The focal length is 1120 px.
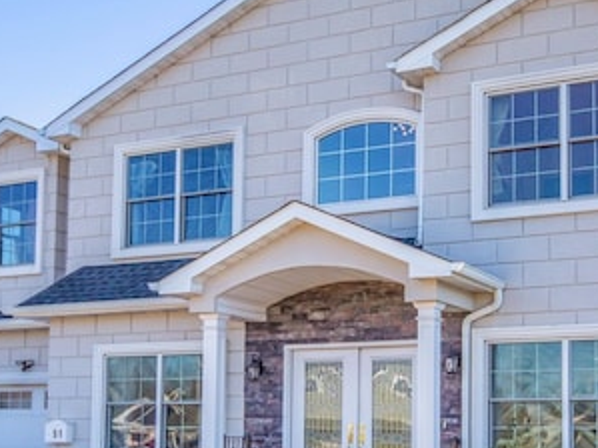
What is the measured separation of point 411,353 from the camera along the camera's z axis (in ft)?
41.9

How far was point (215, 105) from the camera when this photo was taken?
1491 cm

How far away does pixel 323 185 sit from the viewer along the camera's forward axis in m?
13.9

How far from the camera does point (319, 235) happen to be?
12153 mm

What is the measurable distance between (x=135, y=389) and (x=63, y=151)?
3927 millimetres

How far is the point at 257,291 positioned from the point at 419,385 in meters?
2.39

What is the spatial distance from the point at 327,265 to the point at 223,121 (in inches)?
136

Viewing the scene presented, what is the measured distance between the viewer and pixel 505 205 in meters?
12.2

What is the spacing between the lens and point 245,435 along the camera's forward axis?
534 inches

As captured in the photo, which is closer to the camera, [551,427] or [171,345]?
[551,427]

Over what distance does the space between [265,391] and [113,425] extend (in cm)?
232

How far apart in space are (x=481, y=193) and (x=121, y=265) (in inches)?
212

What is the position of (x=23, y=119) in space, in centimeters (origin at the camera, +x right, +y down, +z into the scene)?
(-409, -156, 1700)

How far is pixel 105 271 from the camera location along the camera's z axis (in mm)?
15247

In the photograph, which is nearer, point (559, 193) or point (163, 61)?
point (559, 193)

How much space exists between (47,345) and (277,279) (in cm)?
503

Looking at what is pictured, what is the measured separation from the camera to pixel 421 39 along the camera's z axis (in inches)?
532

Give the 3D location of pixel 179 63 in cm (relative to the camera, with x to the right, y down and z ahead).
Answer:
(-162, -218, 1535)

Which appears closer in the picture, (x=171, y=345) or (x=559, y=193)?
(x=559, y=193)

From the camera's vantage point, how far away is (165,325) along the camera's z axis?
47.2 ft

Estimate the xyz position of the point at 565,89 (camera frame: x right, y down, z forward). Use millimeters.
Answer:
(2871, -1459, 11973)
